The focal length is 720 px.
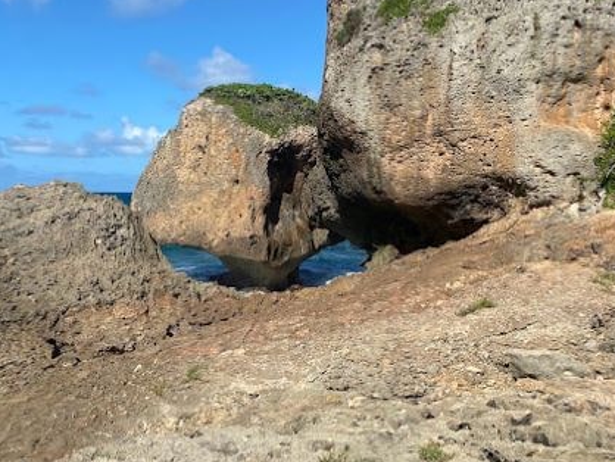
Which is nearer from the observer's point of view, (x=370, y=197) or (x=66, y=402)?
(x=66, y=402)

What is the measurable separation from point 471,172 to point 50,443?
390 inches

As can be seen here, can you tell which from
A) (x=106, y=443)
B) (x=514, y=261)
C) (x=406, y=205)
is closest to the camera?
(x=106, y=443)

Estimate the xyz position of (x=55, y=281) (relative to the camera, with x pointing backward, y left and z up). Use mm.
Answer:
(-12907, 4413, -866)

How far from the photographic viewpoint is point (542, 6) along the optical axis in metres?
14.4

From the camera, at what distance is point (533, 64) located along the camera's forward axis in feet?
47.6

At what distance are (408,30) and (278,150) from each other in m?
13.7

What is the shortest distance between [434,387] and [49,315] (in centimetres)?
706

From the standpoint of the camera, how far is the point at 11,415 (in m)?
9.99

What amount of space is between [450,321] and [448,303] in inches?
31.8

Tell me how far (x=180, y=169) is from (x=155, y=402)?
772 inches

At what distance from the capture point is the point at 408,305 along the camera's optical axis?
11.8 m

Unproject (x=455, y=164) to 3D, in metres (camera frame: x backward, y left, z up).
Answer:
(-15.39, -3.19, 1.45)

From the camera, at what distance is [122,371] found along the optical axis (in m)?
10.9

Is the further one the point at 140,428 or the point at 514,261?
the point at 514,261

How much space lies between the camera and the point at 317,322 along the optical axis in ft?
38.7

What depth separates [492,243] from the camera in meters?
14.4

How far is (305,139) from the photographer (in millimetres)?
29221

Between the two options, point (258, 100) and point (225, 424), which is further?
point (258, 100)

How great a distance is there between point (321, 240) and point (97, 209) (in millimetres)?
17630

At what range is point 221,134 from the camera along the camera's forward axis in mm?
28131

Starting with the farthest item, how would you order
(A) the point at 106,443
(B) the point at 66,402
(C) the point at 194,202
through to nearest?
(C) the point at 194,202 > (B) the point at 66,402 > (A) the point at 106,443

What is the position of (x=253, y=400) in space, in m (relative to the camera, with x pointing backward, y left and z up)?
(-9.14, 0.66, -2.08)
